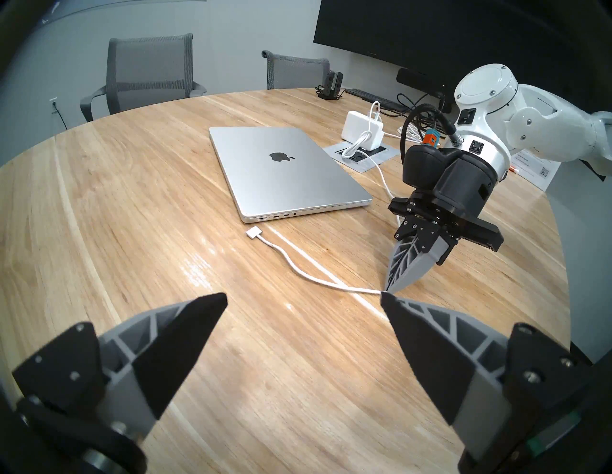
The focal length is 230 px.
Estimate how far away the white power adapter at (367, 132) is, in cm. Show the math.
Actual size ≈ 10.3 cm
Endpoints: (344, 124), (382, 138)
Size in the image = √((382 − 344)² + (138 − 124)²) = 40 px
Depth = focal length × actual size / size in the image = 230 × 10.3 / 40 = 59.2 cm
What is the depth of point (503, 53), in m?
0.689
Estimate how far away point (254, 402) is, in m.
0.167
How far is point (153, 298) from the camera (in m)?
0.210
